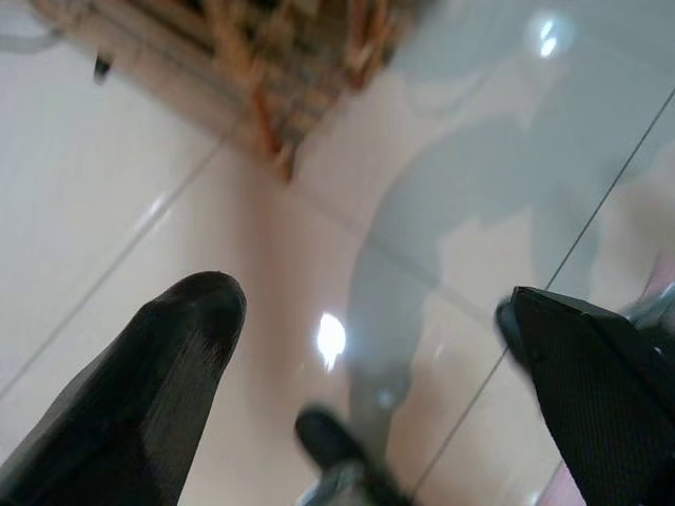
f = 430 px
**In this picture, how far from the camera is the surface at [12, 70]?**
82.0 cm

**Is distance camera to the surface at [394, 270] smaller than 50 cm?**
No

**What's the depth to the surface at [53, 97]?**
80.9 cm

